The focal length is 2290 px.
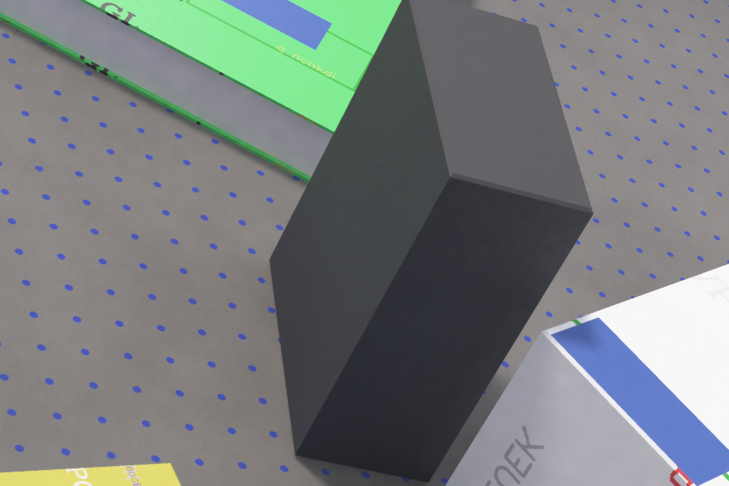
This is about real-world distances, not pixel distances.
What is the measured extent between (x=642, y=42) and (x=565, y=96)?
0.065m

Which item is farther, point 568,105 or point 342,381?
point 568,105

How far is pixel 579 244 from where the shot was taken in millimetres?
718

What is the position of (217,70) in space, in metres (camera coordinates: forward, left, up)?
(0.672, 0.043, 0.051)

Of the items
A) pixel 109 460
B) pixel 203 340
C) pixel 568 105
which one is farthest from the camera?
pixel 568 105

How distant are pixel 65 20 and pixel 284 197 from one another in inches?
3.30

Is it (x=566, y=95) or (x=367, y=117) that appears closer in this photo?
(x=367, y=117)

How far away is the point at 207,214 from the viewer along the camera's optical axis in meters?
0.653

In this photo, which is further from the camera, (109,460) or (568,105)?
(568,105)

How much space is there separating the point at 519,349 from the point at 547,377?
106mm

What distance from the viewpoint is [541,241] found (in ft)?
1.809

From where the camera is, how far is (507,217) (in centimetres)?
54.5

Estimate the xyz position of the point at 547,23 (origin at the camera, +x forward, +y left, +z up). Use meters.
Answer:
(0.815, -0.065, 0.078)

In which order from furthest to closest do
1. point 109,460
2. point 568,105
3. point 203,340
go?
point 568,105, point 203,340, point 109,460

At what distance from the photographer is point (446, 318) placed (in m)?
0.565

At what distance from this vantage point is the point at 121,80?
0.683 metres

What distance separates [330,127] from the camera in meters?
0.674

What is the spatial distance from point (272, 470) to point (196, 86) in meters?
0.144

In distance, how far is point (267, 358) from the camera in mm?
616

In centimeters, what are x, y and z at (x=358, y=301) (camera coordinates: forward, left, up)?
(57.3, 0.2, -1.5)

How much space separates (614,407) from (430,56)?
0.099 m

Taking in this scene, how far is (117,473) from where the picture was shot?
46.0cm
